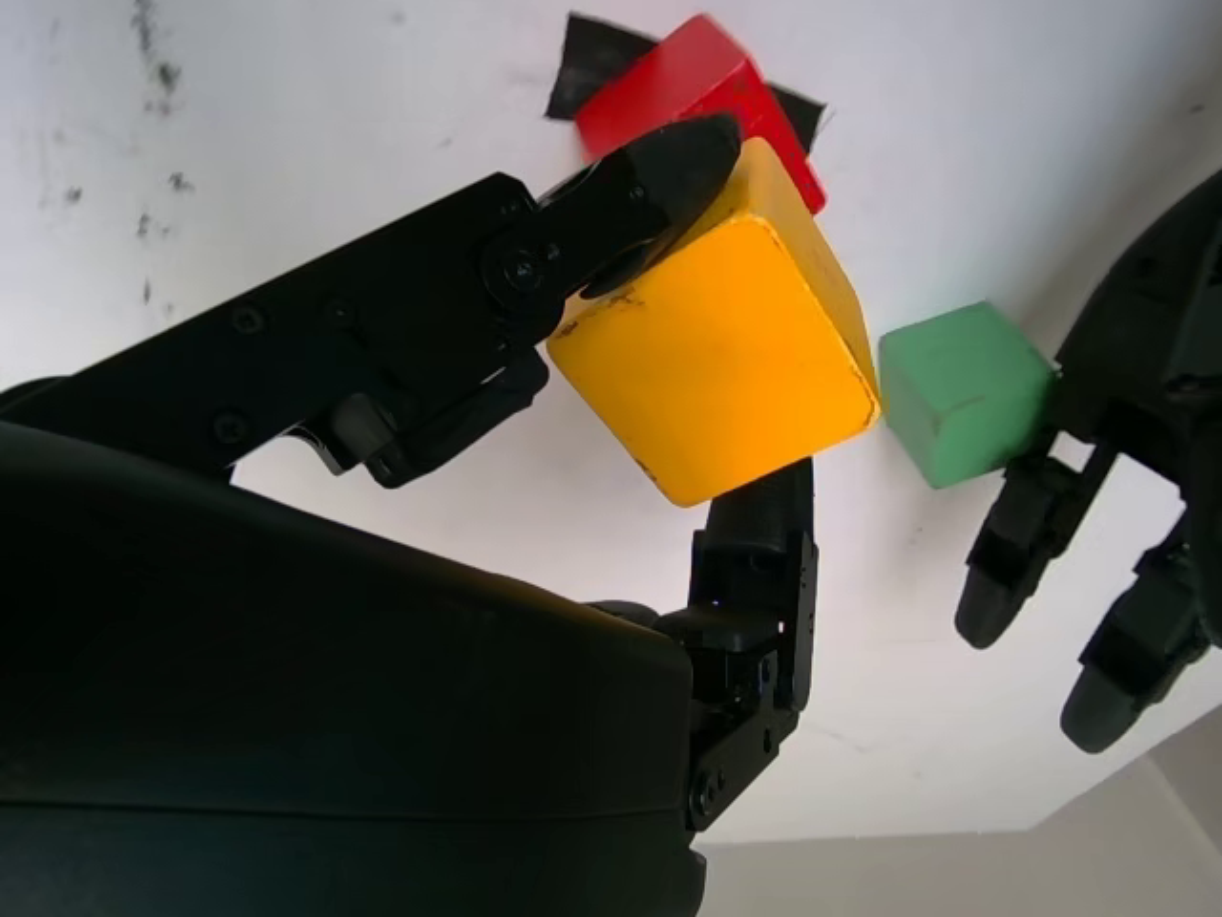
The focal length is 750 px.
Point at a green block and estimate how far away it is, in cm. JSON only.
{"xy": [965, 383], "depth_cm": 27.6}
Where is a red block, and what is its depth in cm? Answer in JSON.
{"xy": [697, 75], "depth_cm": 18.8}
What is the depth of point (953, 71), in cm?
23.4
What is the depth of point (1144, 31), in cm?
23.4
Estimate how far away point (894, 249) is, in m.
0.276
